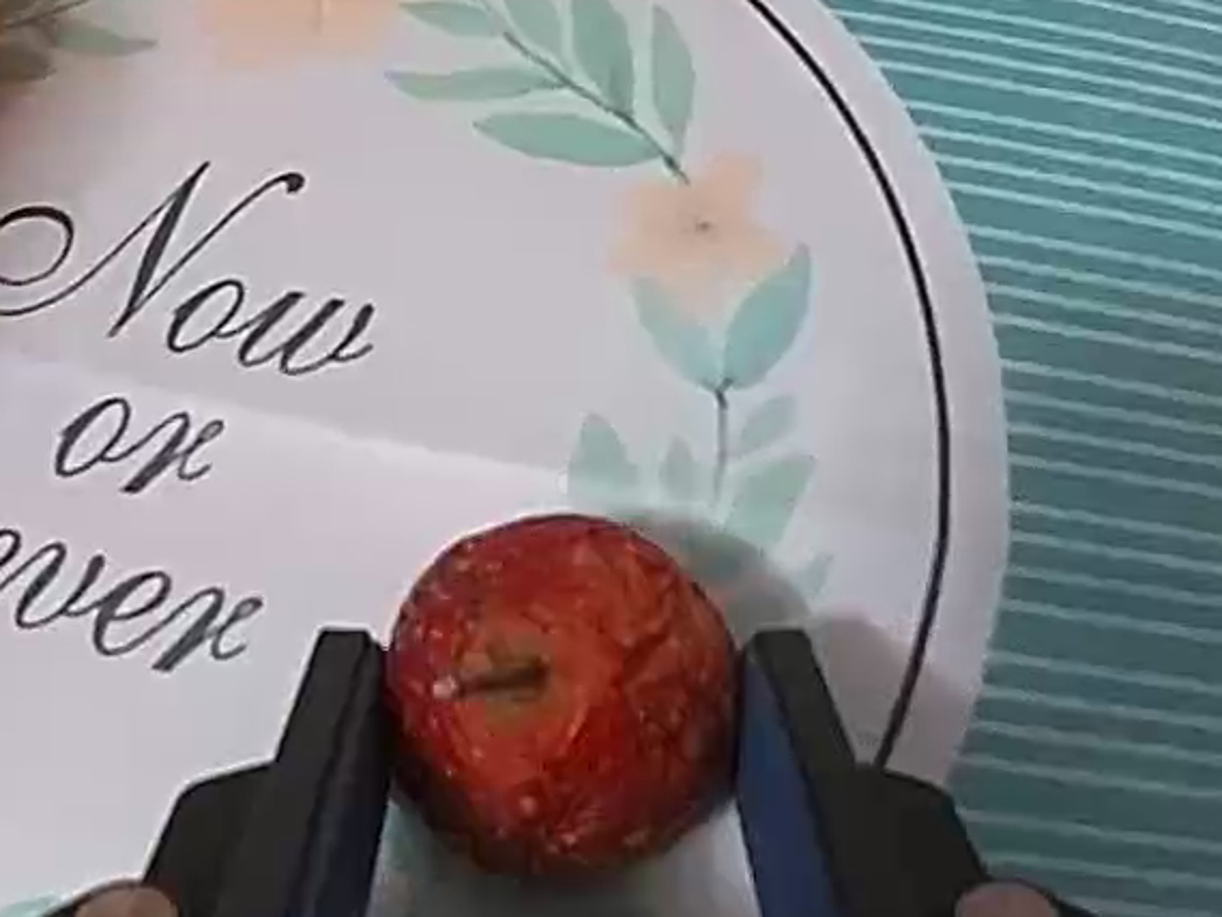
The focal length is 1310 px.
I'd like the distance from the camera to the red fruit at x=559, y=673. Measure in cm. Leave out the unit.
10.4
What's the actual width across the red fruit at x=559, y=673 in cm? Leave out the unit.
3.0
